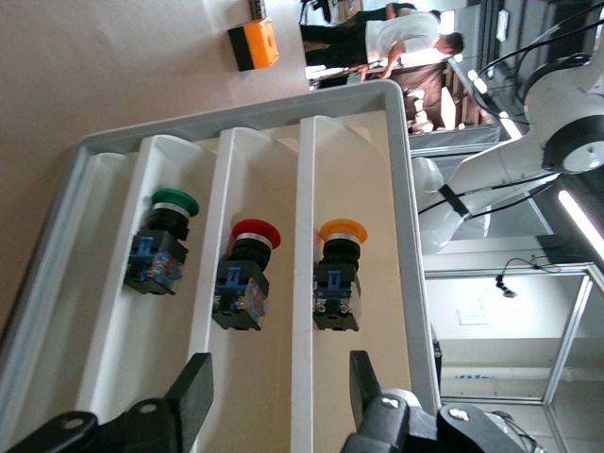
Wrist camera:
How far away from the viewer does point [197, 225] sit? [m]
Approximately 0.306 m
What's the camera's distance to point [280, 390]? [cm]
Approximately 25.4 cm
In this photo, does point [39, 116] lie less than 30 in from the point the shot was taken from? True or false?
True
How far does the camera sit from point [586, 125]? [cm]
Approximately 56.7 cm
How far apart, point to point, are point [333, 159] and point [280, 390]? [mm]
Approximately 176 mm
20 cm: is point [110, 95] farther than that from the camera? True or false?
True
